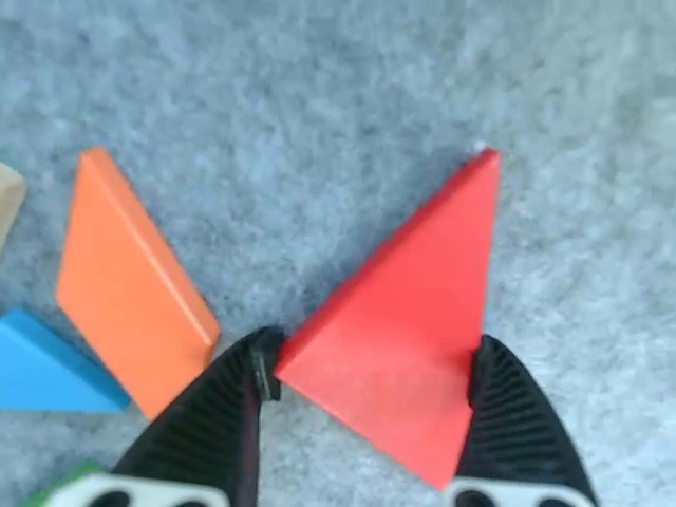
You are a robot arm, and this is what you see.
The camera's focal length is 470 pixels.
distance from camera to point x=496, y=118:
9.9 centimeters
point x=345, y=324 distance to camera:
10.2 centimeters
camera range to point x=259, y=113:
9.8 centimeters
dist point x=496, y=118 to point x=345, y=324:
5.4 centimeters
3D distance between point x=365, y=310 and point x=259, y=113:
4.7 centimeters
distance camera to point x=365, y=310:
10.2 centimeters
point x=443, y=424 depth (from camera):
11.5 centimeters
